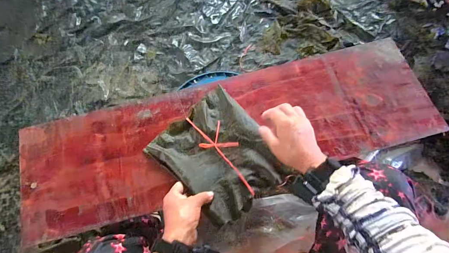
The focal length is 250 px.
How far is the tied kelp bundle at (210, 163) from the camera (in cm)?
50.6
